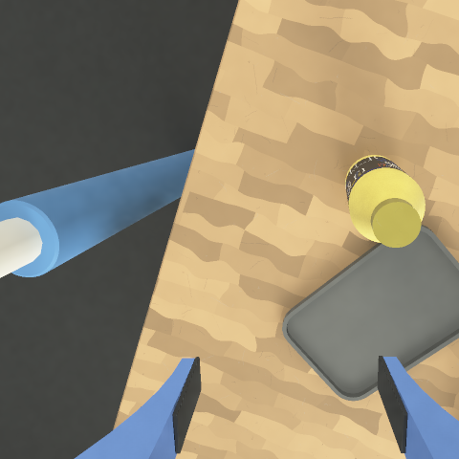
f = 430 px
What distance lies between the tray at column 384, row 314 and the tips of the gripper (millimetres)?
The gap from the gripper tips to the tray at column 384, row 314 is around 330 millimetres.

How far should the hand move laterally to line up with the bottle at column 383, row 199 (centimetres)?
The left/right displacement of the bottle at column 383, row 199 relative to the tool tip is 6.5 centimetres right.

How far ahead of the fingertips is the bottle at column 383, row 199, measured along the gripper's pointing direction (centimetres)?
Along the gripper's pointing direction, the bottle at column 383, row 199 lies ahead of the fingertips by 14.5 centimetres.

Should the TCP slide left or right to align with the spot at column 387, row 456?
To center on the spot at column 387, row 456, the arm must translate right.

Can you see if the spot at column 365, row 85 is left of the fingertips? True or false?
False

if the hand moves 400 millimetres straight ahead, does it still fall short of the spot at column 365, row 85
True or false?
False

